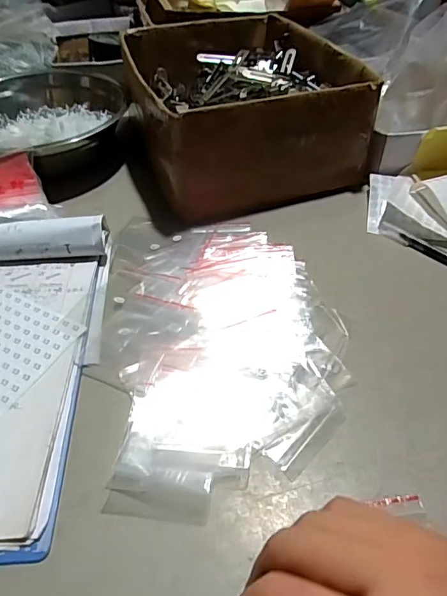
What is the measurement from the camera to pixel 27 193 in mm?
522

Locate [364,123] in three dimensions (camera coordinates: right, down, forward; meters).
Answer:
(0.163, -0.202, 0.541)

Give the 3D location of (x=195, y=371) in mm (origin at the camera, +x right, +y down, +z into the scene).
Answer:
(-23, 61, 385)

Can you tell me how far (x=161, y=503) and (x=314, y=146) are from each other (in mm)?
408

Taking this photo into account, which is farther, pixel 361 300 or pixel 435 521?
pixel 361 300

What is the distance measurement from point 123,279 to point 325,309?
201 millimetres

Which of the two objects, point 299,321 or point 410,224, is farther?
point 410,224

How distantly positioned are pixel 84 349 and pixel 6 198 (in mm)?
226

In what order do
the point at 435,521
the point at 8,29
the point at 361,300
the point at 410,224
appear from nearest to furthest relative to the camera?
the point at 435,521 → the point at 361,300 → the point at 410,224 → the point at 8,29

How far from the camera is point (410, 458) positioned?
33.4cm

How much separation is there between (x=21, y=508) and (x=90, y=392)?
9.7cm

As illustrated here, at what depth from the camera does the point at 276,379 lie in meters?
0.383

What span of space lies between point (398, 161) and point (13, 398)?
52.2 centimetres

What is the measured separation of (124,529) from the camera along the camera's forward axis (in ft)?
0.995

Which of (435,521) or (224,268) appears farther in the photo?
(224,268)

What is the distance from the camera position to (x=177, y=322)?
423 millimetres

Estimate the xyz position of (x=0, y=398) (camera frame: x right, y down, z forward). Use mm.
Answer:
(-174, 79, 366)

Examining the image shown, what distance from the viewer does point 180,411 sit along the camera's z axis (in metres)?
0.360

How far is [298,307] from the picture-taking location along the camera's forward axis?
437 millimetres

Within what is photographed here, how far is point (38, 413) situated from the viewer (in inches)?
13.86

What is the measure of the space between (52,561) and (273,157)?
0.425m

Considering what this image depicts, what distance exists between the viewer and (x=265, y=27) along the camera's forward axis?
70.3 centimetres

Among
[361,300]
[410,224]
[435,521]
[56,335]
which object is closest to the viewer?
[435,521]
